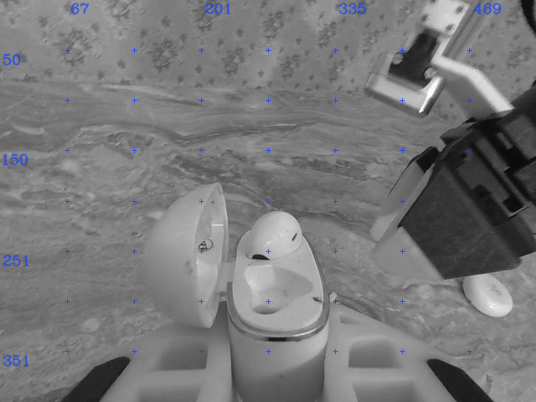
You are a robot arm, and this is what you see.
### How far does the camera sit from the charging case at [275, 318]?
64 mm

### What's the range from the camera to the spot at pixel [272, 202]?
371 mm

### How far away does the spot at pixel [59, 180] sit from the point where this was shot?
306 mm

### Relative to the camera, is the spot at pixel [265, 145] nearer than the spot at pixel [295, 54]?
yes

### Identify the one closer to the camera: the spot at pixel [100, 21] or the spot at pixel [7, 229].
the spot at pixel [7, 229]

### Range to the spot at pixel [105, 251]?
268 mm

